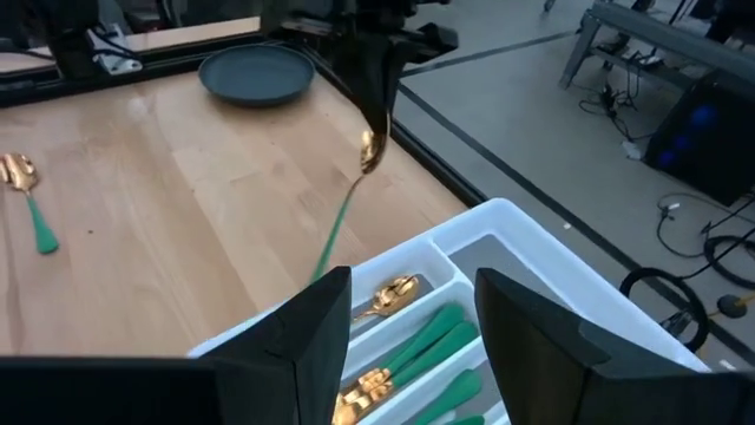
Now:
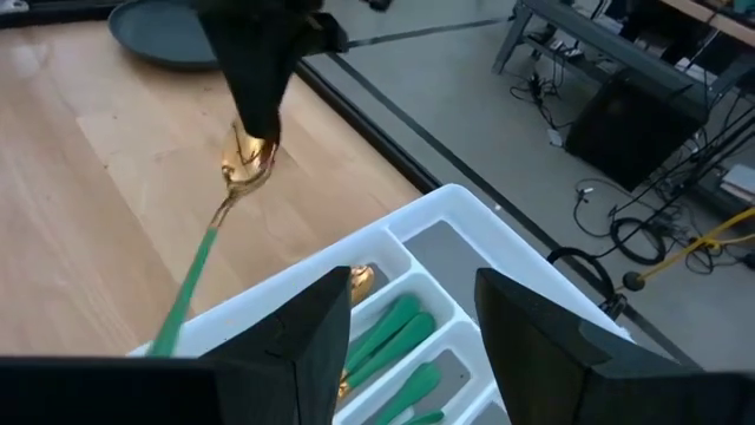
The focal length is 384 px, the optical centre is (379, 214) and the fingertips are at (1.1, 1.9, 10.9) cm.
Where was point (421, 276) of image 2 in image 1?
[463, 285]
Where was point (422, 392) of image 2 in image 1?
[465, 396]
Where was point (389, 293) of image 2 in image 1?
[433, 301]
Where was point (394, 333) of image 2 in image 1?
[438, 339]
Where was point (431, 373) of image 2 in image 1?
[474, 379]
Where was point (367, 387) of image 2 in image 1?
[410, 388]
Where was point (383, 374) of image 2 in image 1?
[426, 377]
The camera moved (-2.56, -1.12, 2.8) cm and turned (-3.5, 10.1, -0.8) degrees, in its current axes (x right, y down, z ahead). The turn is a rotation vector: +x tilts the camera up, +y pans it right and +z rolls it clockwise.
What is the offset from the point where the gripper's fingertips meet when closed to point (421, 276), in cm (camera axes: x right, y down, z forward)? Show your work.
Same point in image 1: (463, 285)
Lens distortion: small
Corrected for the turn = (463, 285) rotated by (3.5, -10.1, 0.8) degrees = (393, 260)
Shift in x = 393 - 421 = -28 px
Pixels from centre = 393 - 379 = 14 px
Depth = (focal length * move right - pixels from centre * move ahead) / shift = (384 * (-2.56) - 14 * 2.8) / (-28) = (-983.04 - 39.2) / (-28) = -1022.24 / (-28) = 36.5 cm
Right of the camera = (x - centre x) * depth / focal length = (421 - 379) * 36.5 / 384 = 4.0 cm
Down from the camera = (y - centre y) * depth / focal length = (276 - 214) * 36.5 / 384 = 5.9 cm
Offset = (right, down, depth) - fingertips = (4.0, 5.9, 36.5) - (1.1, 1.9, 10.9) = (2.9, 4.0, 25.6) cm
Between the fingers? no
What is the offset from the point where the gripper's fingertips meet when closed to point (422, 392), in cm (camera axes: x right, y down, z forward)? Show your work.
Same point in image 1: (465, 396)
Lens distortion: small
Corrected for the turn = (465, 396) rotated by (3.5, -10.1, 0.8) degrees = (392, 365)
Shift in x = 392 - 422 = -30 px
Pixels from centre = 392 - 379 = 13 px
Depth = (focal length * move right - pixels from centre * move ahead) / shift = (384 * (-2.56) - 13 * 2.8) / (-30) = (-983.04 - 36.4) / (-30) = -1019.44 / (-30) = 34.0 cm
Right of the camera = (x - centre x) * depth / focal length = (422 - 379) * 34.0 / 384 = 3.8 cm
Down from the camera = (y - centre y) * depth / focal length = (392 - 214) * 34.0 / 384 = 15.8 cm
Offset = (right, down, depth) - fingertips = (3.8, 15.8, 34.0) - (1.1, 1.9, 10.9) = (2.7, 13.9, 23.1) cm
Between the fingers? no
